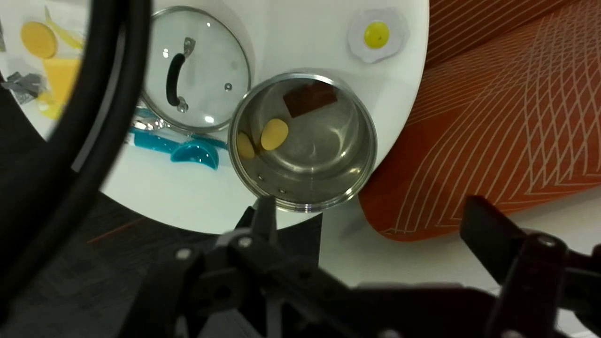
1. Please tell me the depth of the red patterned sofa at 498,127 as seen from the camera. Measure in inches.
Looks like 18.6 in.
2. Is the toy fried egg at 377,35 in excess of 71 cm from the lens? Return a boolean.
false
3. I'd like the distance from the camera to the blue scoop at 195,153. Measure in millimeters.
It's about 508 mm away.
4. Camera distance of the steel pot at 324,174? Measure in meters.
Close to 0.505 m.
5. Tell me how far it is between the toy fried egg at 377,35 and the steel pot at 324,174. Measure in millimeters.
I get 199 mm.
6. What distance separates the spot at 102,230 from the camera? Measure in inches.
It's about 61.4 in away.
